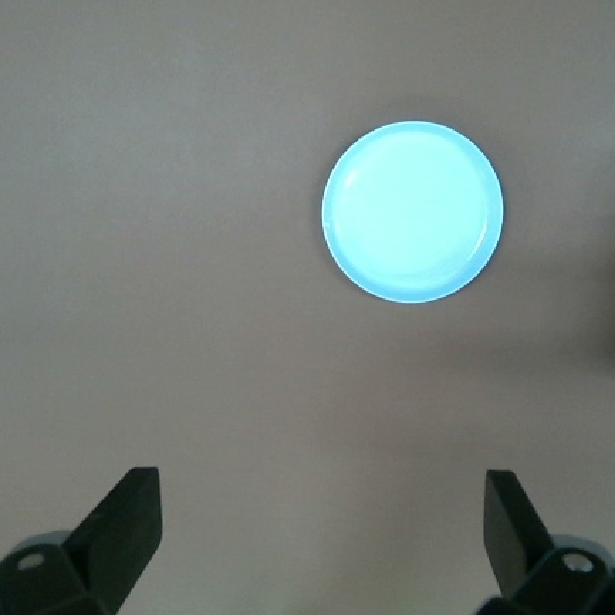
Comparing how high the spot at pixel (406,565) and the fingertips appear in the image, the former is lower.
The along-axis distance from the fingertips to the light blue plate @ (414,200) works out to 0.424 m.
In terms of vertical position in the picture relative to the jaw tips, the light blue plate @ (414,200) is further up.
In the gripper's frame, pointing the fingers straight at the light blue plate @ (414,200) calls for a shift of 0.069 m right and 0.122 m up.
